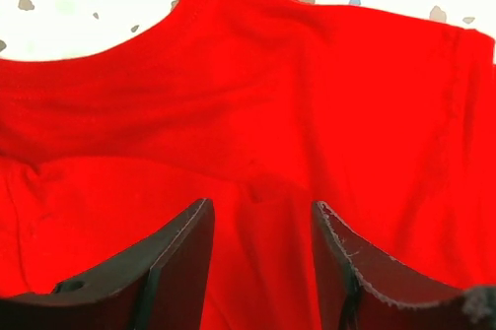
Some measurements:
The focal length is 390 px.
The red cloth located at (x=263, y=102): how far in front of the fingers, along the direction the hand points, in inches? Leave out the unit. 3.2
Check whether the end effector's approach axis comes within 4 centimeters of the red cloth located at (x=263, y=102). yes
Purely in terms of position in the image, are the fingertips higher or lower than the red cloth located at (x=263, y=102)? lower
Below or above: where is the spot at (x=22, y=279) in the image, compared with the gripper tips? below
